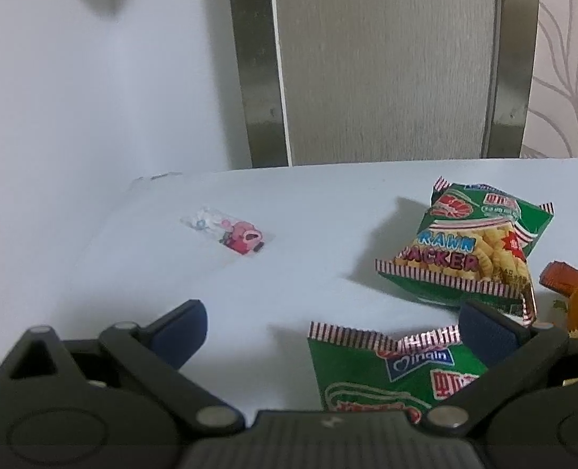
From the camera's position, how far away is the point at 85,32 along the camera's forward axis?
0.41 metres

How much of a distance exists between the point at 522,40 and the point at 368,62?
20.3 cm

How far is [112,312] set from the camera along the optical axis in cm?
29.2

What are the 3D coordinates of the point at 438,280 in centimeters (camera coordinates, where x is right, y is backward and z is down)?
(9.4, -23.5, 3.0)

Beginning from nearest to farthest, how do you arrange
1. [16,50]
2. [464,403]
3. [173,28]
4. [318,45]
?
[464,403] < [16,50] < [318,45] < [173,28]

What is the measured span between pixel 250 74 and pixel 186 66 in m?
0.12

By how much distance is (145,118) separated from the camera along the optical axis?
1.864 ft

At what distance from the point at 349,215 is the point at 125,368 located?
30.4 centimetres

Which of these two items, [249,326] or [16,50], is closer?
[249,326]

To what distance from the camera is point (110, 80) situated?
1.602 ft

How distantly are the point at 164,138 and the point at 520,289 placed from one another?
0.54 m

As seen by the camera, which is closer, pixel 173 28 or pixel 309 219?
pixel 309 219

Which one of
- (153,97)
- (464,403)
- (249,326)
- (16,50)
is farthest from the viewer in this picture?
(153,97)

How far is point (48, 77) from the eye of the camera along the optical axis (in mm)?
365

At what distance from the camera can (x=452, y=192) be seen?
0.896 ft

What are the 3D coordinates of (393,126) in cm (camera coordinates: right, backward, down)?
(13.7, -49.2, -14.3)

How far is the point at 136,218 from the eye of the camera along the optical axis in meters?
0.40

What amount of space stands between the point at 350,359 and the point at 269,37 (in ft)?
1.28

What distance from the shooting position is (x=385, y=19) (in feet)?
1.34

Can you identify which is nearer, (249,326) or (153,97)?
(249,326)

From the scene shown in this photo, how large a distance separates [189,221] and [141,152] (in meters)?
0.28

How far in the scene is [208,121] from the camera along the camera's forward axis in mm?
565

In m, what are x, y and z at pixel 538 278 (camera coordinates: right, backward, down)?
(0.195, -0.266, 0.038)
